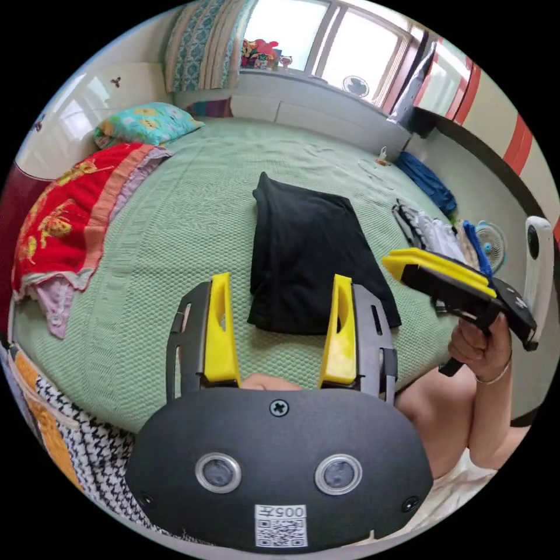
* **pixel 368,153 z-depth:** 1.095 m
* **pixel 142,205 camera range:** 0.291 m
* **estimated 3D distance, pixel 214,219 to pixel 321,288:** 0.249 m
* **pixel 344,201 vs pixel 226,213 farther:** Pixel 344,201
